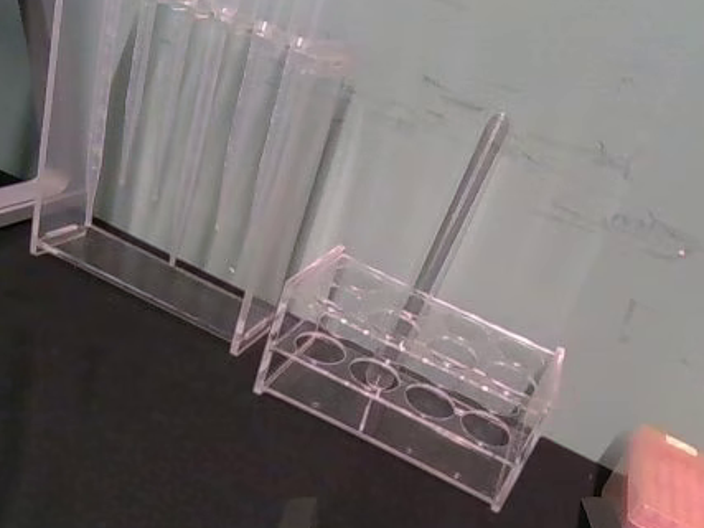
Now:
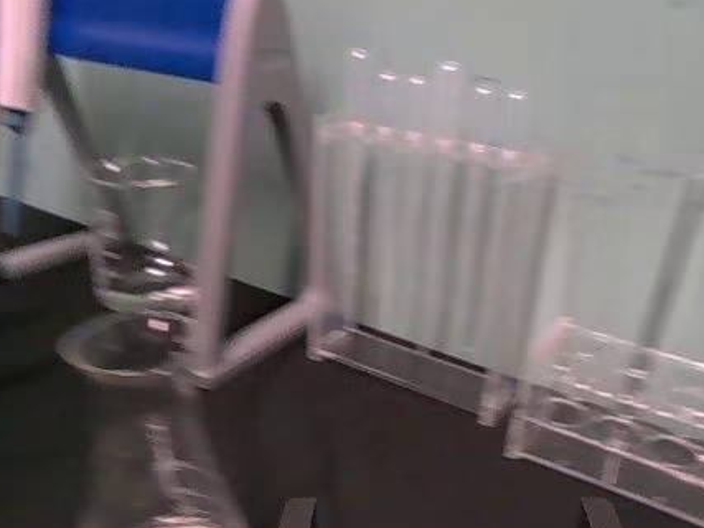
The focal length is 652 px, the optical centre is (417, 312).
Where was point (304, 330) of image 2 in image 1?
[26, 218]
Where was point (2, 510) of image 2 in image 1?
out of view
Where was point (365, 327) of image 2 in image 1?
[108, 225]
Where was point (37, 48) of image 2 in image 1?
out of view
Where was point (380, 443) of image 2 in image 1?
[96, 361]
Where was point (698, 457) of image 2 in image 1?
[453, 410]
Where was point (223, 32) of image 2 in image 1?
out of view
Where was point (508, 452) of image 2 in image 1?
[256, 388]
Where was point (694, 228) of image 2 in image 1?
[487, 171]
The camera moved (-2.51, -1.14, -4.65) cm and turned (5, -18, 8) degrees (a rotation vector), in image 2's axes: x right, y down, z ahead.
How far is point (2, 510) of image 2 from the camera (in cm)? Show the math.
Match in image 1: out of view, so can't triangulate
Depth by eye ≈ 34.1 cm
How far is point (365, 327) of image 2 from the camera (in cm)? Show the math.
Match in image 1: (108, 225)
Lens distortion: small
Without the rotation = (108, 225) rotated by (-5, 18, -8) degrees = (329, 314)
Disparity in x = 329 - 365 = -36 px
Pixels from centre = 329 - 417 = -88 px
Depth = (focal length · move right - pixels from centre · move ahead) / disparity = (652 · (-2.51) - (-88) · (-4.65)) / (-36) = (-1636.52 - 409.2) / (-36) = -2045.72 / (-36) = 56.8 cm
